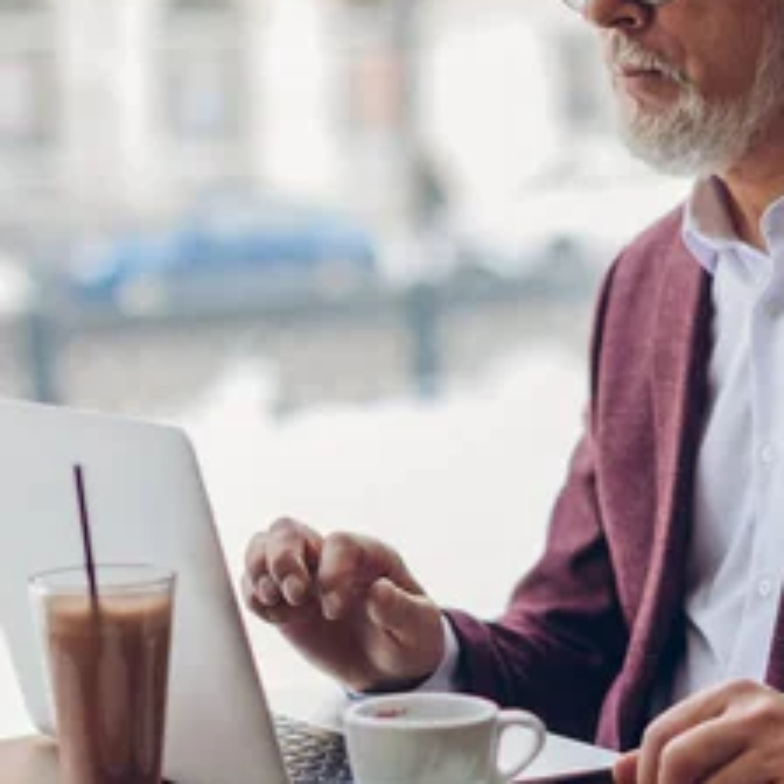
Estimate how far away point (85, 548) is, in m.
1.252
